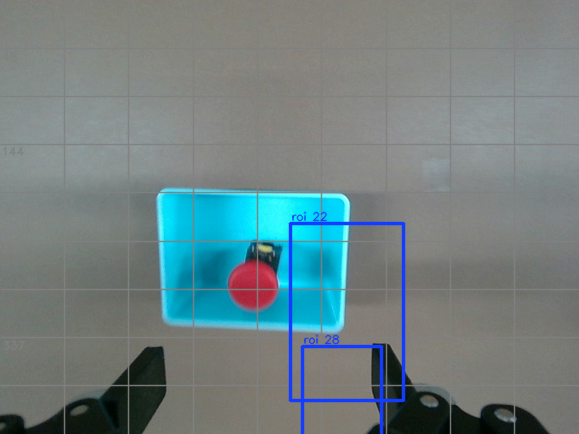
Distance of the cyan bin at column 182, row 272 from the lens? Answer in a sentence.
That's 0.301 m.
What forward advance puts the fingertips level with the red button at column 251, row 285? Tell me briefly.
0.094 m.
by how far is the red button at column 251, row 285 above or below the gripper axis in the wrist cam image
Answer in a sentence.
Shift 0.007 m up to line up.
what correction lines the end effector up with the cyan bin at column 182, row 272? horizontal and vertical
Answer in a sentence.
Adjust 0.084 m to the left and 0.006 m up.
